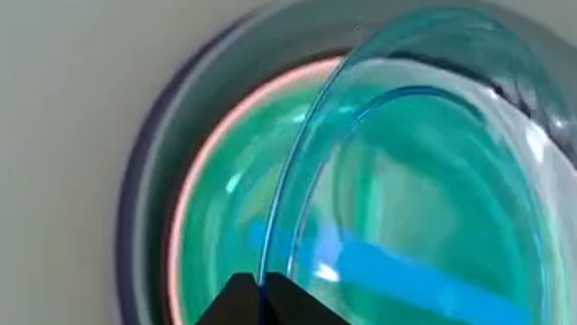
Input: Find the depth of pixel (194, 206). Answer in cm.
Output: Depth: 21.6 centimetres.
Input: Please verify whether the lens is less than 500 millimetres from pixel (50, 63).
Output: Yep.
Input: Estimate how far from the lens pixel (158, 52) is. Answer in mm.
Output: The camera is 258 millimetres from pixel (158, 52).
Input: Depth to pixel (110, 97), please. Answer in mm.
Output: I'd estimate 242 millimetres.
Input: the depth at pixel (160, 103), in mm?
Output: 246 millimetres or so.
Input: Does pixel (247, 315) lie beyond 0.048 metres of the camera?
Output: Yep.
